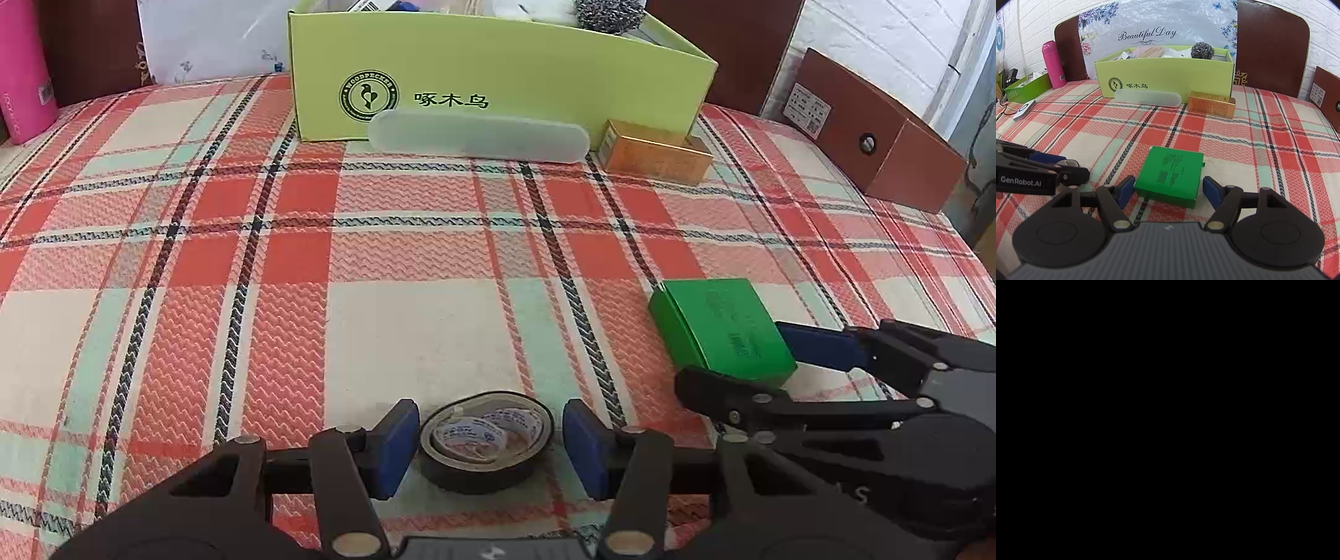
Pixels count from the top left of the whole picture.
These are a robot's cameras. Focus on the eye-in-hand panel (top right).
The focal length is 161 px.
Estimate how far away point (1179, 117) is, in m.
0.265
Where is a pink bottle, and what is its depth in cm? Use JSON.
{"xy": [1053, 64], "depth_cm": 43.6}
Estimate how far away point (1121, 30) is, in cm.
36.9
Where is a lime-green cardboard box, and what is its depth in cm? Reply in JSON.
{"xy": [1168, 74], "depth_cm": 26.8}
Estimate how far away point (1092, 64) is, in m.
0.463
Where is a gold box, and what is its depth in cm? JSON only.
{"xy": [1211, 104], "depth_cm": 25.7}
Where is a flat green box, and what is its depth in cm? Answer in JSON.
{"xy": [1171, 175], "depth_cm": 14.5}
